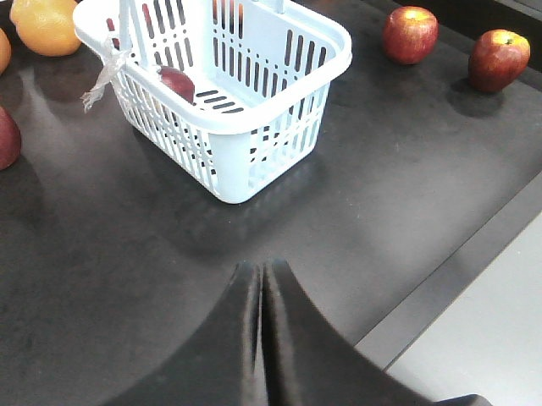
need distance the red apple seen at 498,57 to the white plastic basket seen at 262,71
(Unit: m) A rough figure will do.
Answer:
approx. 0.31 meters
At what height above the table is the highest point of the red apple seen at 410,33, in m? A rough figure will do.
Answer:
approx. 0.07 meters
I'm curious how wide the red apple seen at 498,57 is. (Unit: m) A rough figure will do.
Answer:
approx. 0.07 meters
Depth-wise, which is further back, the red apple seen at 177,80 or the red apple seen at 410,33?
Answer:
the red apple seen at 410,33
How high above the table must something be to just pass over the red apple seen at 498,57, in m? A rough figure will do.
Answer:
approx. 0.08 meters
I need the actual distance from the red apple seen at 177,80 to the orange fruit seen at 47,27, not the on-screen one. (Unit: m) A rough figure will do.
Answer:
approx. 0.23 meters
